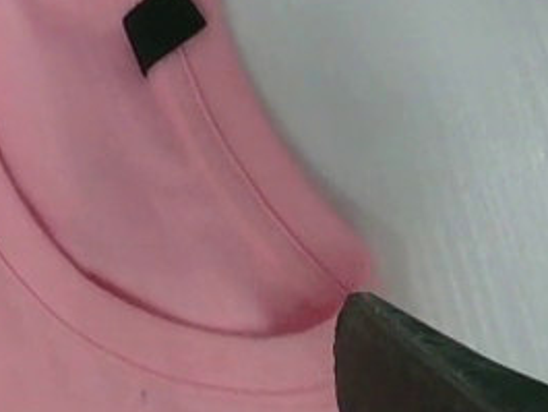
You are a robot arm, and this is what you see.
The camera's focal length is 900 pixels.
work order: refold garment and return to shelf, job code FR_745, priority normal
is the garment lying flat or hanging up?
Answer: it's lying flat on a surface.
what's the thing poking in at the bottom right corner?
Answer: a gripper finger
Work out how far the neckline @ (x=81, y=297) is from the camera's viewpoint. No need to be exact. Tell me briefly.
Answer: From where the picture was taken, the neckline @ (x=81, y=297) is about 25cm away.
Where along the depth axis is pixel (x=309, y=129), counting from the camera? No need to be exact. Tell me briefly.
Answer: The range from the camera to pixel (x=309, y=129) is 23cm.
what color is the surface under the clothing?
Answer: it's a pale grayish white.
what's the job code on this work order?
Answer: FR_745
